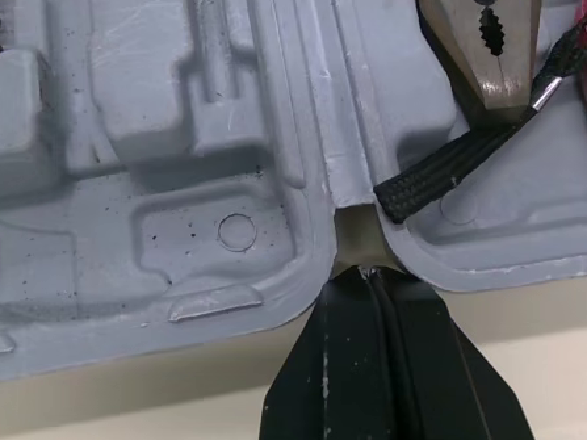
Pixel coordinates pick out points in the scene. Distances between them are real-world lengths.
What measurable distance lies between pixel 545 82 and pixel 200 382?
0.314 feet

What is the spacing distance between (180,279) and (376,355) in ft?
0.169

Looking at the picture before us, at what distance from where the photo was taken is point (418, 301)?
8.1 cm

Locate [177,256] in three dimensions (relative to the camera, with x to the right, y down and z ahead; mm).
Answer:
(-24, 8, 108)

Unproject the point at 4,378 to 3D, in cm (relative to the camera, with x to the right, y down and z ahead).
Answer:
(-4.7, 2.6, 8.6)

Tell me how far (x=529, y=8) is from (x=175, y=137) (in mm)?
76

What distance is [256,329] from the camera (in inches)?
3.34

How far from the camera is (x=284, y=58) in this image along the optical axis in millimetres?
99

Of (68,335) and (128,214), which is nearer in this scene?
(68,335)

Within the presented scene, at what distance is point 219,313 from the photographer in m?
0.085

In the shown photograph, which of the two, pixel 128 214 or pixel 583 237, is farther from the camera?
pixel 128 214

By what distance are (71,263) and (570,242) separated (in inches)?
3.84

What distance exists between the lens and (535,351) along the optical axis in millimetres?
105

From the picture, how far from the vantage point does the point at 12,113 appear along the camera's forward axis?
0.335ft

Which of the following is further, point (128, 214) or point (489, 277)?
point (128, 214)

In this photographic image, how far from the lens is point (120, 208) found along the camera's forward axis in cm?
11.0

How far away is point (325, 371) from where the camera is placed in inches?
2.59

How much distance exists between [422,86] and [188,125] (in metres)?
0.046

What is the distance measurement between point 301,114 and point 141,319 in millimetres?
46

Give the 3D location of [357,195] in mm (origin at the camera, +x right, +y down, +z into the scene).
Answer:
(11, -4, 91)

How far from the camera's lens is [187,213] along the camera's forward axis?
11.0 cm
